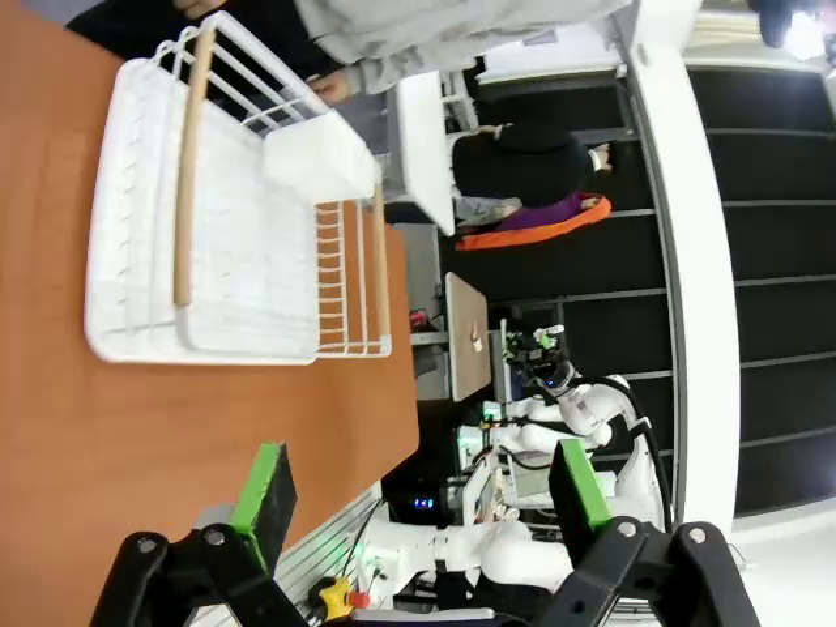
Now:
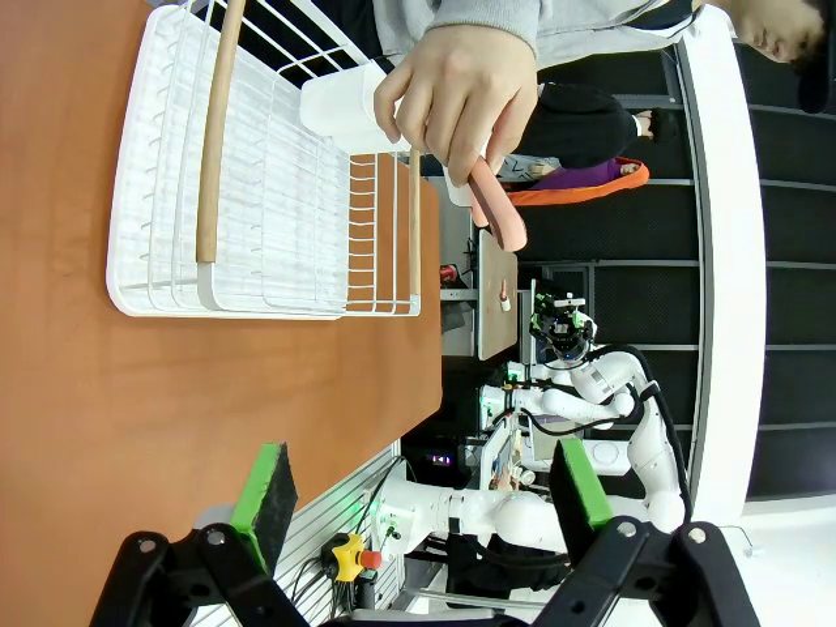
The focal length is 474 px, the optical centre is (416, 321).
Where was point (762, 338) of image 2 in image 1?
[736, 357]
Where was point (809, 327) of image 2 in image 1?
[781, 340]
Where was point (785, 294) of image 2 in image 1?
[756, 311]
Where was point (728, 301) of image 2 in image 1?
[698, 323]
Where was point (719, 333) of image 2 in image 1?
[692, 356]
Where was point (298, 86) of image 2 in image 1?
[261, 137]
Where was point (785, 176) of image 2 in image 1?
[748, 196]
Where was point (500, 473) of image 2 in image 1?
[484, 512]
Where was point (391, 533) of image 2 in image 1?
[377, 574]
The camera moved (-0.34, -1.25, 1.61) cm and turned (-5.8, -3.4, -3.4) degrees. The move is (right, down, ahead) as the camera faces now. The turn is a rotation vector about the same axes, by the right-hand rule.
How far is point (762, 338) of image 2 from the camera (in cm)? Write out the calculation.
Same point in image 1: (736, 357)
Lens distortion: too large to triangulate
Estimated depth: about 377.6 cm
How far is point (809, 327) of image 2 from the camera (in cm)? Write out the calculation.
Same point in image 1: (781, 340)
Lens distortion: too large to triangulate
Estimated depth: about 355.0 cm
